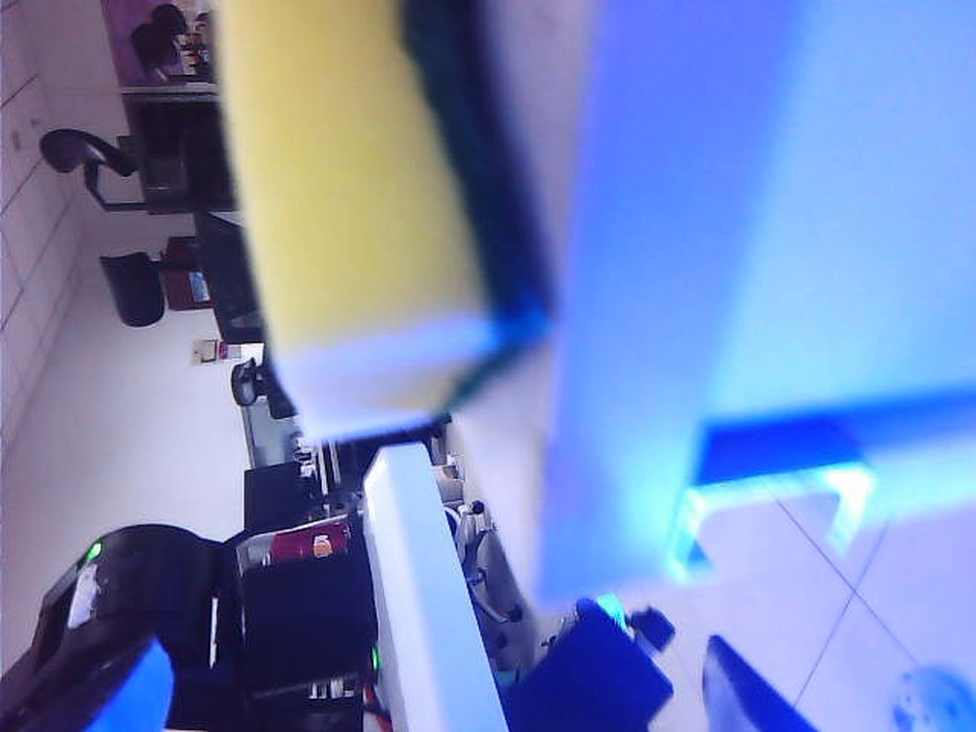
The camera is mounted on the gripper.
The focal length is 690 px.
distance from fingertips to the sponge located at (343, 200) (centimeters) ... 6
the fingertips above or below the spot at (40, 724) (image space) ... above
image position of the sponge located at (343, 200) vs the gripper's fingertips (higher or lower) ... higher
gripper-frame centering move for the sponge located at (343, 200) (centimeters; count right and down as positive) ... (-1, -6)
